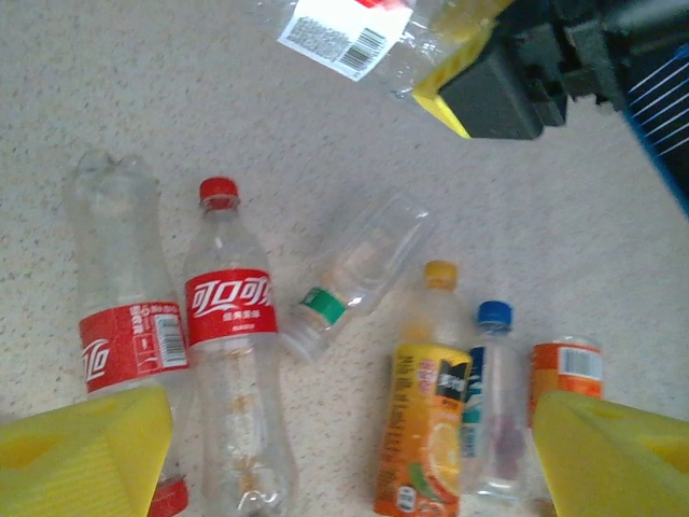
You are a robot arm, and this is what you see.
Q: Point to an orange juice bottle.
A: [431, 400]
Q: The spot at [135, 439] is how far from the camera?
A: 8.0 cm
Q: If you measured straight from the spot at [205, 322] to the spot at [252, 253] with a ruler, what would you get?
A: 5.9 cm
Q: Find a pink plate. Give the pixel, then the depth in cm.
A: The camera can't see the pink plate from here.
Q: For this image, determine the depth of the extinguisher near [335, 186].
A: I'd need a view that shows the extinguisher, and this one doesn't.
